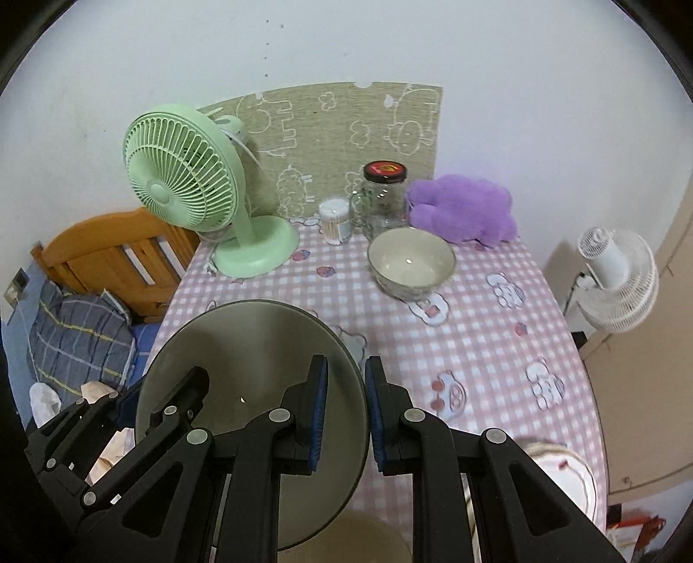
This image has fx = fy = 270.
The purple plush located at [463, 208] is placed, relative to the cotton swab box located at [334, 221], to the right in this shot.
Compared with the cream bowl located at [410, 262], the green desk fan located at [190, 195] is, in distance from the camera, closer.
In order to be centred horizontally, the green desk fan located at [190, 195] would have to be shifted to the right.
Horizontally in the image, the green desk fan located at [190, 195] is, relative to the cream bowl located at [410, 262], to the left.
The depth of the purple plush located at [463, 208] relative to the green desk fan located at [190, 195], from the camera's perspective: farther.
